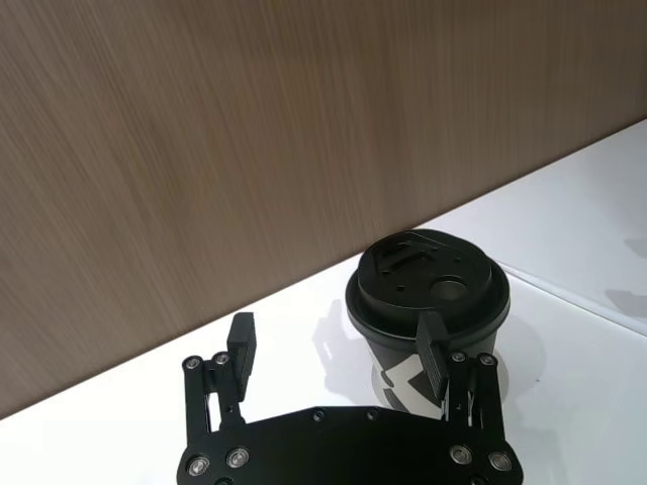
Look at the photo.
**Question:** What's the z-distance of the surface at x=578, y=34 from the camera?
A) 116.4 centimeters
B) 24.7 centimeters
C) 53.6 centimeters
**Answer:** C) 53.6 centimeters

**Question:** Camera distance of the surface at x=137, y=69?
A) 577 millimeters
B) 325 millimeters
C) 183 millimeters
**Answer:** B) 325 millimeters

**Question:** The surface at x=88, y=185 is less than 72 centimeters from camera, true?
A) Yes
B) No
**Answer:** A) Yes

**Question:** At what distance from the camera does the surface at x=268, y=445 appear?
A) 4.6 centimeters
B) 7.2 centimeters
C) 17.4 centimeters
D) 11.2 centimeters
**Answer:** D) 11.2 centimeters

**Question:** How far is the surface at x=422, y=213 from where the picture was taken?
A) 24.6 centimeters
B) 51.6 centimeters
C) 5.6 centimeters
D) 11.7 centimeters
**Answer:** B) 51.6 centimeters

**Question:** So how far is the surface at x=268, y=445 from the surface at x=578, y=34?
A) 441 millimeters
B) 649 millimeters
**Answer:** B) 649 millimeters

